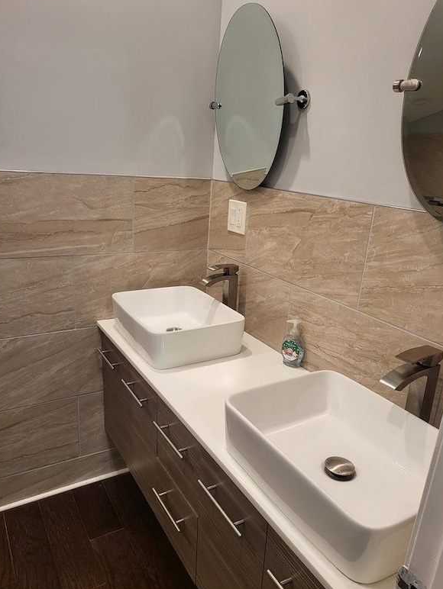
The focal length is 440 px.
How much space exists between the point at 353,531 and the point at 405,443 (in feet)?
1.39

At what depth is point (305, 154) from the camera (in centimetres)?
146

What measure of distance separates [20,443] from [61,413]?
0.20 m

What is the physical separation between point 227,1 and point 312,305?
1.25 m

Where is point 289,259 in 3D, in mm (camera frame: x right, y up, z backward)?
(240, 124, -1559)

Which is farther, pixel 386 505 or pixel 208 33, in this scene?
pixel 208 33

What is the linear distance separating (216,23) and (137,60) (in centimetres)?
38

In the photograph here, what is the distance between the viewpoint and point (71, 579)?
1.61 m

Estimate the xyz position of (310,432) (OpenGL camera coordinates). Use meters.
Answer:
(0.25, -0.38, -1.22)

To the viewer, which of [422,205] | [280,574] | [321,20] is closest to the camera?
[280,574]

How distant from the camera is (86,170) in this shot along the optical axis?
169cm

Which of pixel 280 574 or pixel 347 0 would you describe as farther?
pixel 347 0

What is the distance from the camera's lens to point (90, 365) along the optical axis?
1.92m

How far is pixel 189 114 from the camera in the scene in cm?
184

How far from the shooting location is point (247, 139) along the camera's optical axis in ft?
5.53

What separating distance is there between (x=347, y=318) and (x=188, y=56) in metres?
1.22

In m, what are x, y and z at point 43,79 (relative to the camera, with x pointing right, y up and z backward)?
(-0.62, 0.75, -1.55)

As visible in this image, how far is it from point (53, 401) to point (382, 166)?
1.56m

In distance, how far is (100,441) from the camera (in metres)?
2.05

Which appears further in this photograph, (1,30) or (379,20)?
(1,30)

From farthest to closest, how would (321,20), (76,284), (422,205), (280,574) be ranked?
(76,284)
(321,20)
(422,205)
(280,574)

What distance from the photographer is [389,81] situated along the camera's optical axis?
1.16 metres

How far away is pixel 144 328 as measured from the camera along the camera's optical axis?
1.48 meters
